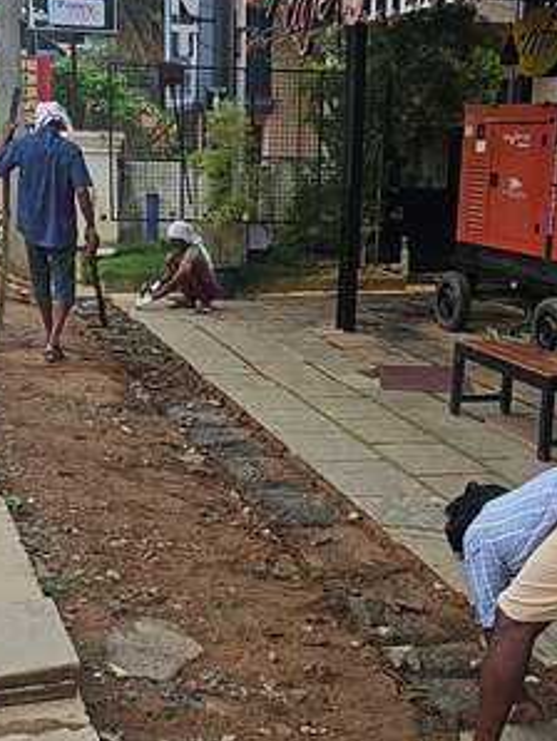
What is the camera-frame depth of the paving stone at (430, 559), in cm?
500.4
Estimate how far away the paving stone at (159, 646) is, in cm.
392.2
